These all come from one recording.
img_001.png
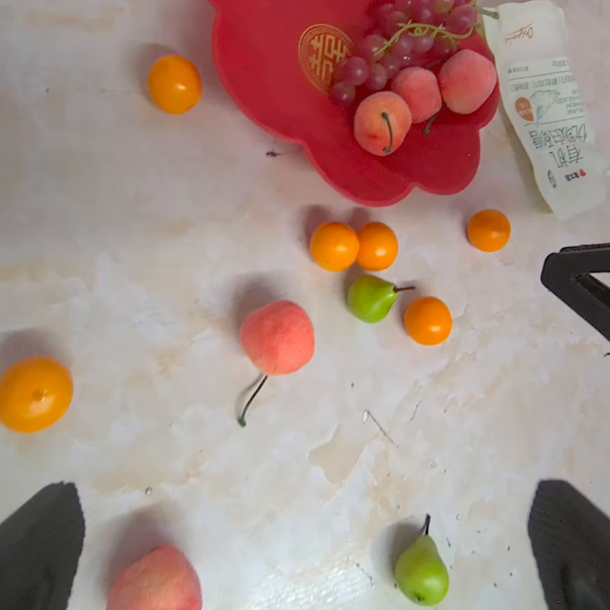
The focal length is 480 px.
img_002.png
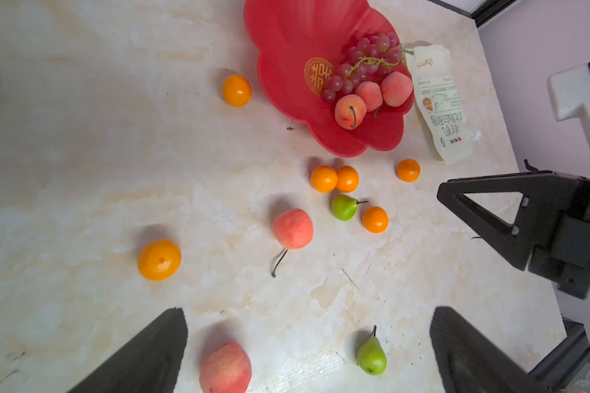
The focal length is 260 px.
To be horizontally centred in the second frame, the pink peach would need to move left.
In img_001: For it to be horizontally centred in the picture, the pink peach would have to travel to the left.
